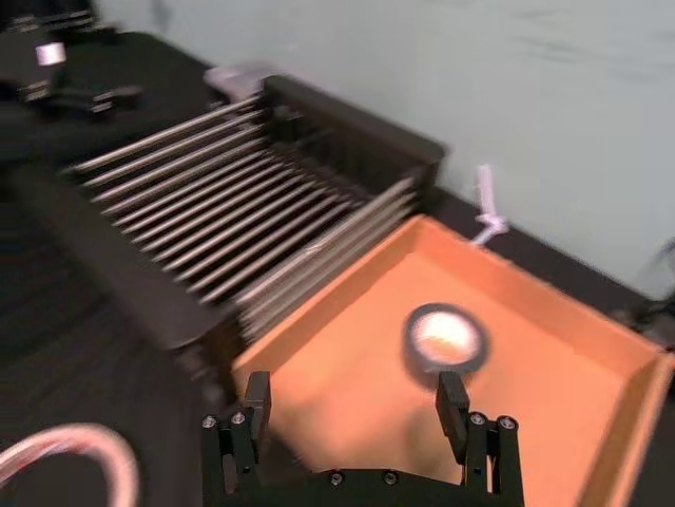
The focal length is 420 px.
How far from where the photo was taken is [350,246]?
30.3 cm

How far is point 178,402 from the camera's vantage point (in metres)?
0.269

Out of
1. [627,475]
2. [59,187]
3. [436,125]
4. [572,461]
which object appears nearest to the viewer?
[627,475]

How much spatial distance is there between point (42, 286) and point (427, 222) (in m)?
0.318

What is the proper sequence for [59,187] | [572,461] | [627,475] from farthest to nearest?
[59,187], [572,461], [627,475]

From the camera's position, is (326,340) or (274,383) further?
(326,340)

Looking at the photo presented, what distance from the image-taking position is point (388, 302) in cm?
33.5

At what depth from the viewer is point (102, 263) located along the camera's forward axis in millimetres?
236

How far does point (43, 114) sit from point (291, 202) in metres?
0.211

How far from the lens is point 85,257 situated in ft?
0.786

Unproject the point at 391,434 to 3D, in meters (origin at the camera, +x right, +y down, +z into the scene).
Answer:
(0.033, 0.110, 0.260)

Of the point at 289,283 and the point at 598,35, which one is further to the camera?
the point at 598,35

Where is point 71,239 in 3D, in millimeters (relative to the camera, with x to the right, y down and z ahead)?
(-163, -12, 249)

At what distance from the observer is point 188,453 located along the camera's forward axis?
24.7cm

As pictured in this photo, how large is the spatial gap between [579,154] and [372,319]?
221 millimetres

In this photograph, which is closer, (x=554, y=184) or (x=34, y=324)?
(x=34, y=324)

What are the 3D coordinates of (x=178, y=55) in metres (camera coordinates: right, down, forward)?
(-0.271, -0.344, 0.693)

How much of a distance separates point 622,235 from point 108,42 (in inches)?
18.75

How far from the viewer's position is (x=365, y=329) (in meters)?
0.316

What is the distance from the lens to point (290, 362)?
0.960 ft

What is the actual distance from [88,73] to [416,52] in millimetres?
515

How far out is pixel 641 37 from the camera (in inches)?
11.02

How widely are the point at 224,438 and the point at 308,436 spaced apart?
4.61 inches
